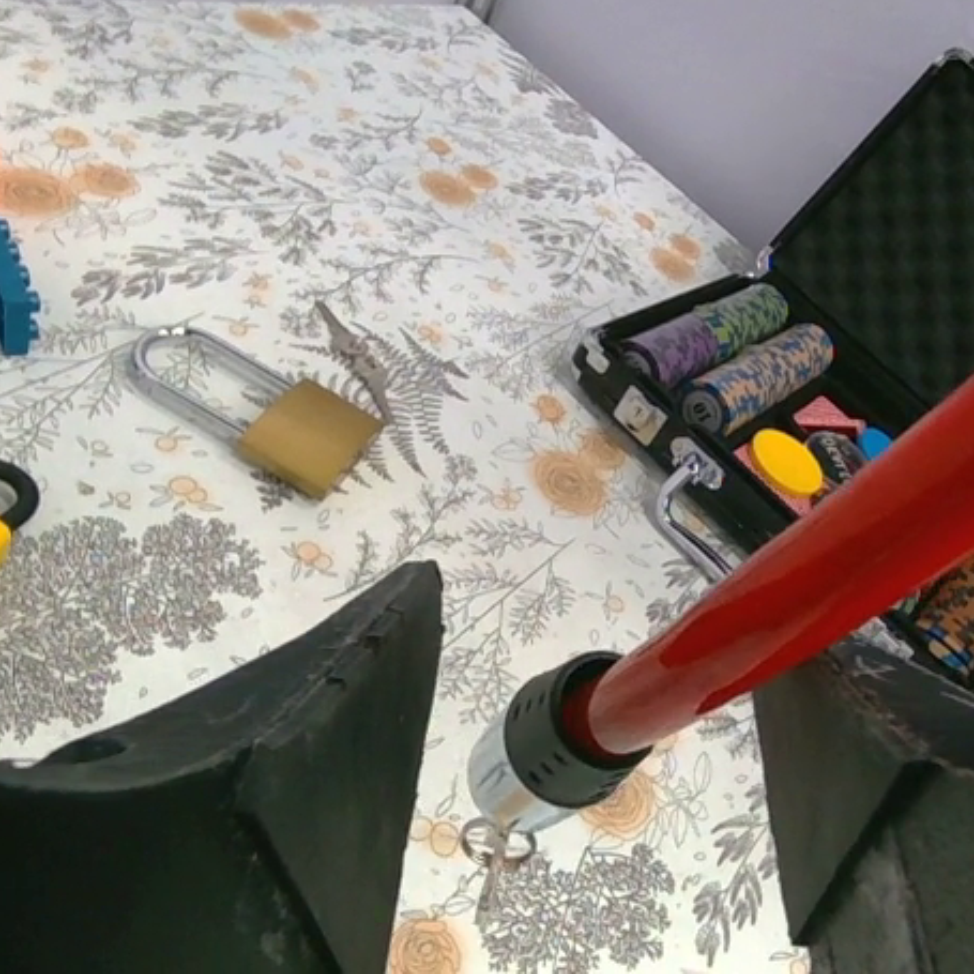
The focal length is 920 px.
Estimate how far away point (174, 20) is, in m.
0.64
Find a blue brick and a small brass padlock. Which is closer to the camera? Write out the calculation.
Blue brick: pixel (1, 277), depth ≈ 38.4 cm
Small brass padlock: pixel (311, 433), depth ≈ 42.6 cm
Depths: 38.4 < 42.6
Answer: blue brick
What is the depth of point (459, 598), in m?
0.42
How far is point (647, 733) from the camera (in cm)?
12.2
